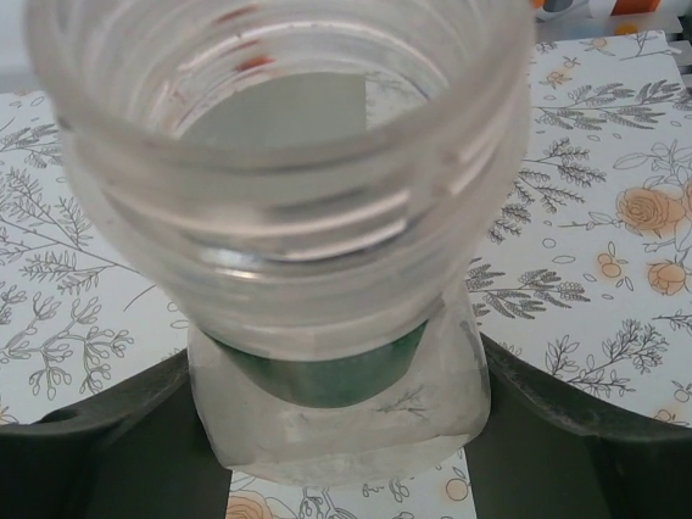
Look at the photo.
Q1. When you look at this picture and think about how far things are from the camera, which would you say is nearer, the point at (x=575, y=43) or the point at (x=619, y=374)?
A1. The point at (x=619, y=374).

Q2. Would you say the point at (x=216, y=422) is behind the point at (x=606, y=360), depth-wise, from the camera's view? Return a boolean.
A2. False

Q3. Give an estimate of the distance between the point at (x=216, y=422) and the point at (x=606, y=360). In inches, please.
A3. 7.3 inches.

Q4. How far is the point at (x=148, y=497) from where the picture was taken? In inches, please.
A4. 3.0 inches.

Q5. Compute the depth of the point at (x=564, y=501) in camera coordinates. In inches, please.
A5. 2.7 inches.

Q6. How long would a straight line from the point at (x=575, y=43) to the point at (x=94, y=437) be? In inches, please.
A6. 13.6 inches.

